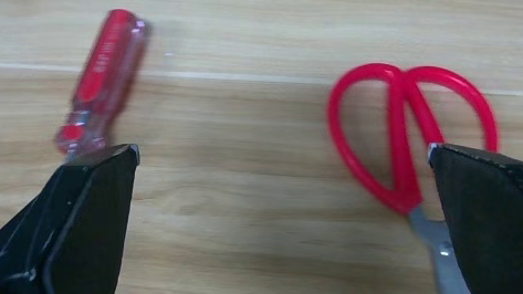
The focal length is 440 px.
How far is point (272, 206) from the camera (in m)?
0.206
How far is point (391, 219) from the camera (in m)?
0.206
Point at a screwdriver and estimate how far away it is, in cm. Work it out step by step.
Position in the image: (118, 50)
Endpoints: (80, 79), (124, 97)
Apparent span = √((124 − 80)² + (97 − 79)²) = 48 px
True span ≈ 2.4 cm
Distance from the camera = focal length × true span / apparent span = 440 × 2.4 / 48 = 22.0 cm
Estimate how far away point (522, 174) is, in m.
0.075
